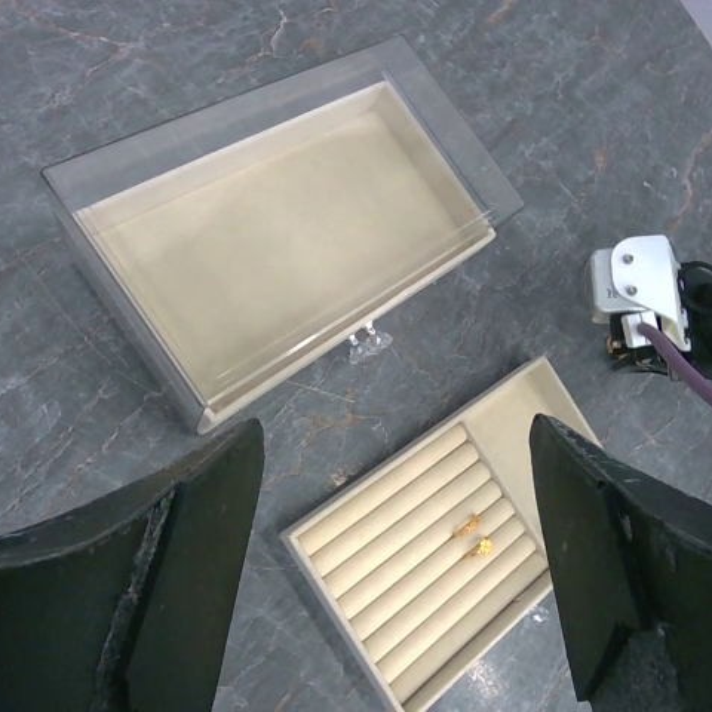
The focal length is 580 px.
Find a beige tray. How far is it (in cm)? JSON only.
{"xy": [417, 604], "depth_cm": 37.1}
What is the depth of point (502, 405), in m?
0.442
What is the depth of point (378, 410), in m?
0.410
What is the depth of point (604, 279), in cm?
34.4
